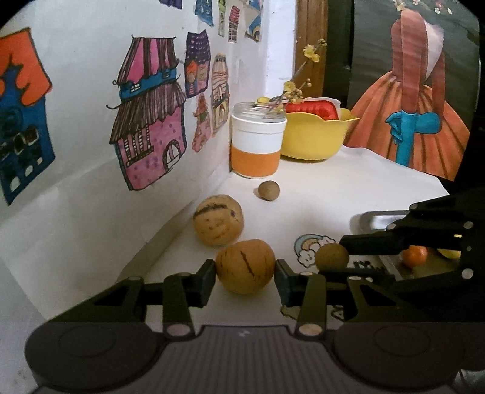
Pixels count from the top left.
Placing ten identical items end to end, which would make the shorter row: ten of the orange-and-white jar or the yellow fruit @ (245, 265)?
The yellow fruit
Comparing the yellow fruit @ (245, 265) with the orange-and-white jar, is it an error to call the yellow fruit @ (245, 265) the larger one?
Yes
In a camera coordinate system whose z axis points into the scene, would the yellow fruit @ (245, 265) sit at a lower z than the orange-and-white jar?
Yes
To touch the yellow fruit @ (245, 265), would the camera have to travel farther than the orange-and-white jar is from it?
No
